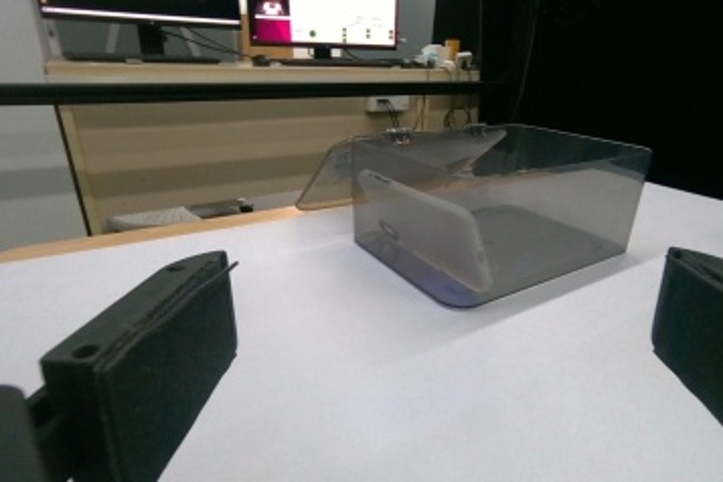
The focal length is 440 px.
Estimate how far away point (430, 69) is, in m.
1.84
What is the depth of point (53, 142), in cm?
114.2
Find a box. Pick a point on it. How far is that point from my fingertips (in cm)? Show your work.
Where the fingertips would meet: at (435, 268), depth: about 11.4 cm
Box: at (493, 205), depth: about 29.3 cm
Forward = object depth - fingertip depth = 29.3 - 11.4 = 17.9 cm
Right of the fingertips: about 5.4 cm
Down from the fingertips: about -3.0 cm
Straight-line distance = sqrt(forward^2 + right^2 + down^2) = sqrt(17.9^2 + 5.4^2 + (-3.0)^2) = 18.9 cm
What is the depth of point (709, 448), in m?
0.21
